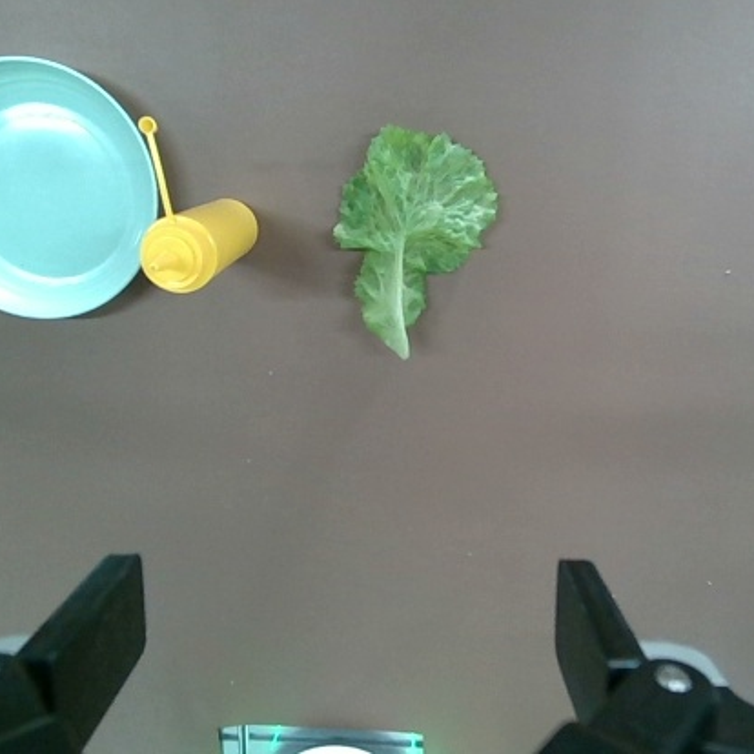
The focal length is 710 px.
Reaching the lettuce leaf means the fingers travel 2cm to the right, 9cm up and 39cm forward.
